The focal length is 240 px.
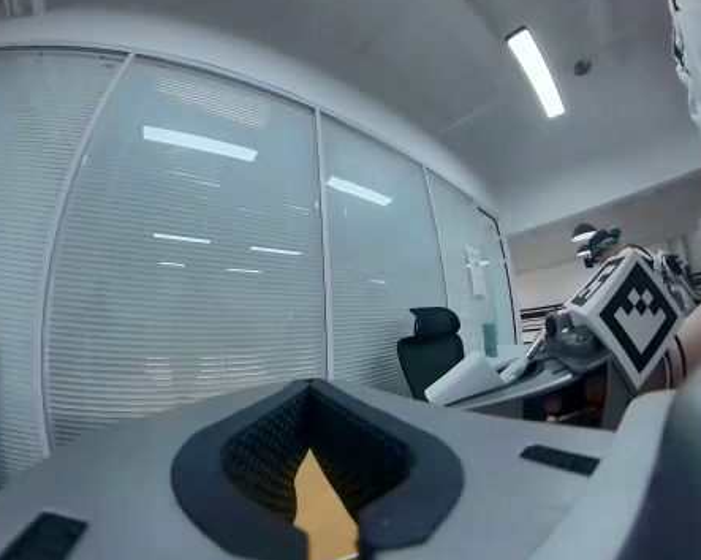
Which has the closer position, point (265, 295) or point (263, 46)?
point (265, 295)

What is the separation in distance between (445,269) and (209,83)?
1.943 metres

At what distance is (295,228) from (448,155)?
230.3cm

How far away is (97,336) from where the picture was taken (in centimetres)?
48.3

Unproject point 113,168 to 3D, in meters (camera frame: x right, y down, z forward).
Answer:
(-0.845, -0.404, 0.548)

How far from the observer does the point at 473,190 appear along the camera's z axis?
2.759 metres

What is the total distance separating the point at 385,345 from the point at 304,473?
831 millimetres

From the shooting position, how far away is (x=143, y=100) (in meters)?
0.619

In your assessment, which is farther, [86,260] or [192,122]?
[192,122]

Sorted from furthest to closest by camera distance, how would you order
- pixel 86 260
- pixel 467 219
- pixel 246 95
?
pixel 467 219 → pixel 246 95 → pixel 86 260

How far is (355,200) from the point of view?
1305 mm

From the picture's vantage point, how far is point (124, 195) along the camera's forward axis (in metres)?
0.576

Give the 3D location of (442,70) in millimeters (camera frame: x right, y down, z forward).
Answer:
(1064, -2164, 1974)

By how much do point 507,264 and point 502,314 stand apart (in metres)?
0.834

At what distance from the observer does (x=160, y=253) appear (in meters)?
0.652

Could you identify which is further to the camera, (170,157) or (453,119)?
(453,119)

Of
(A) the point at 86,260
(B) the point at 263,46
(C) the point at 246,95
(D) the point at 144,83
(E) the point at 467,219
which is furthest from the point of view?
(E) the point at 467,219

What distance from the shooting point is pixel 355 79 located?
5.345 ft

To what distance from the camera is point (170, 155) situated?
0.698 metres

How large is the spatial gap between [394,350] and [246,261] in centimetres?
90.3

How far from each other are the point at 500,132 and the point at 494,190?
935mm

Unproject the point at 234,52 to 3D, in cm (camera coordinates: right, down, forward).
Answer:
(-62.3, -134.9, 94.4)

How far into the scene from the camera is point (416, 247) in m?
1.613
